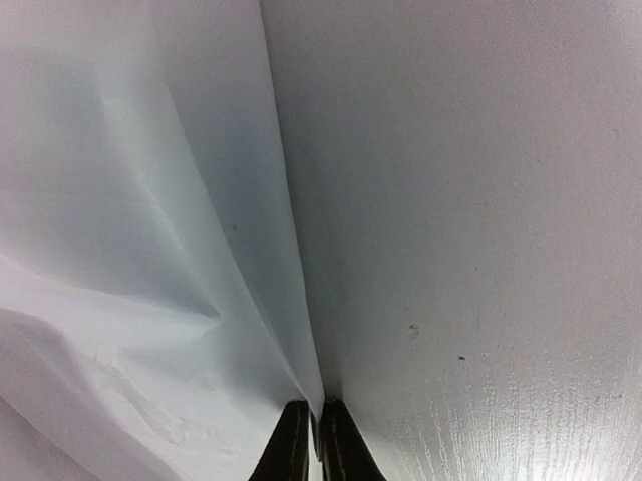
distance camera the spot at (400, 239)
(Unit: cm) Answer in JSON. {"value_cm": 6.6}
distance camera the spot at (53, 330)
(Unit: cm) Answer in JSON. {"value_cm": 10.9}
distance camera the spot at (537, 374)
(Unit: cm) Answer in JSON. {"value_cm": 6.1}
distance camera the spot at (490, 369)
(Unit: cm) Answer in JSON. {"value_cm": 6.6}
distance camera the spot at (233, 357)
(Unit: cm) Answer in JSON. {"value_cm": 8.9}
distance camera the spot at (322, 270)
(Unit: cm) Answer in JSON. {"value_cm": 7.7}
